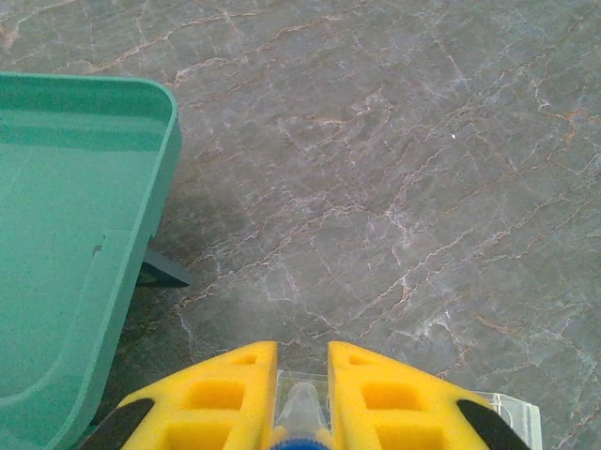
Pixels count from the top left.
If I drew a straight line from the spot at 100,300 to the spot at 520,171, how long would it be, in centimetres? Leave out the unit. 25.7
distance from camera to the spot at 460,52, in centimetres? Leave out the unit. 27.4
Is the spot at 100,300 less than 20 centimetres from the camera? yes
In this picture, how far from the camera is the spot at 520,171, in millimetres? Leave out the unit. 248
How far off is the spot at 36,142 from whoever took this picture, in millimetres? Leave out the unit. 185
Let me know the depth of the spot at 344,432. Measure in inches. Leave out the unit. 2.5
